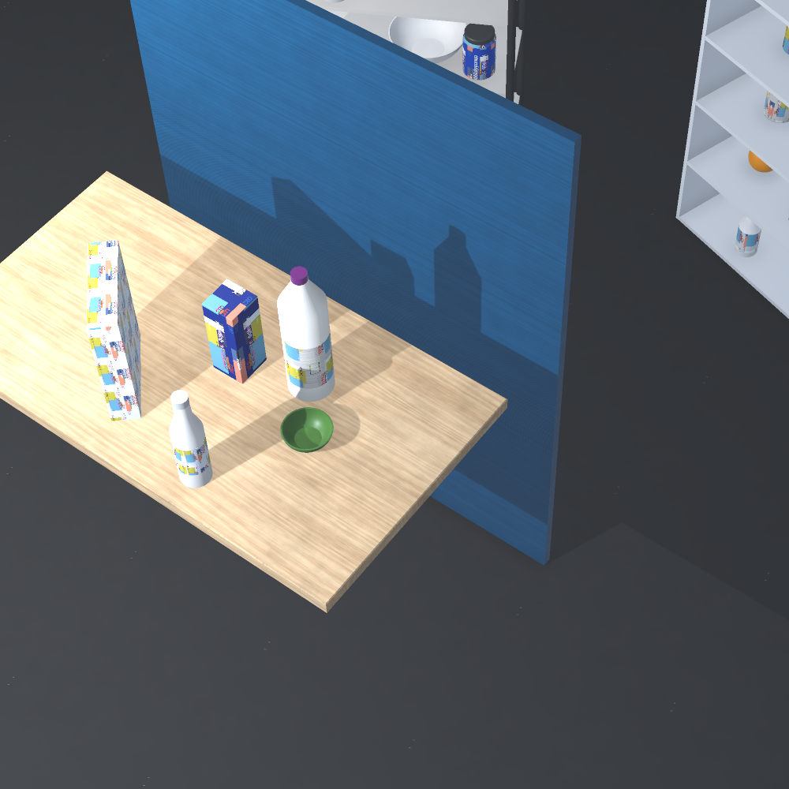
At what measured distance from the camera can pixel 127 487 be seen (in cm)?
407.1

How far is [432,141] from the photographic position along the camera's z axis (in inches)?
121.85

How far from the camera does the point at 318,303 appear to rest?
3035 mm

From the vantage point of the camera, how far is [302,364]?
3.130m

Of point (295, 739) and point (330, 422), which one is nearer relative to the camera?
point (330, 422)

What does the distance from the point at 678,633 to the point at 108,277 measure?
152.1 cm

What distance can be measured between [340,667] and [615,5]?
88.47 inches

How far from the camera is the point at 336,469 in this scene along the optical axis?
3.128 m

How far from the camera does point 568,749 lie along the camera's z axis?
3640mm

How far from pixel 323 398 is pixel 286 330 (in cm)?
20.2

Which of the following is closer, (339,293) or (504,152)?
(504,152)

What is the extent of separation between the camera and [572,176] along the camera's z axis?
9.565ft

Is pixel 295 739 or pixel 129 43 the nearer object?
pixel 295 739

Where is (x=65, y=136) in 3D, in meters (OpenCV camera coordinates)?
(-0.898, -0.706, 4.775)

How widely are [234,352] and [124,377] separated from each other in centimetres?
20.8

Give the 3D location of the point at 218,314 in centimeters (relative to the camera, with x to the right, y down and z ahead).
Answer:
(-31.4, -14.3, 311.6)

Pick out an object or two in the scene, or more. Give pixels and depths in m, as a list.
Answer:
- bottle (188, 443): 3.005 m
- box (234, 330): 3.126 m

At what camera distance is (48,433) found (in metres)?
4.171
